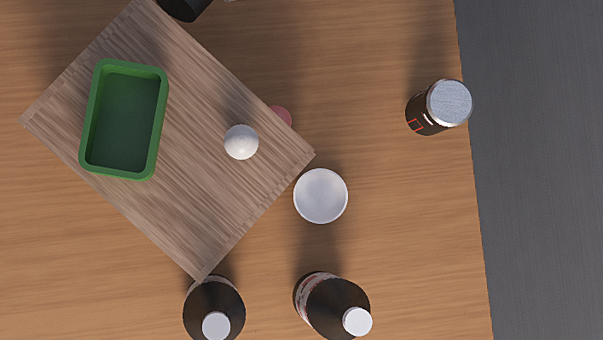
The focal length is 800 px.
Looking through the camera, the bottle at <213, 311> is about 87.4 cm away.
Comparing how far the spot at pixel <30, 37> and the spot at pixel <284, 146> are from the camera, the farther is the spot at pixel <30, 37>.
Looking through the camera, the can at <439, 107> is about 108.2 cm away.
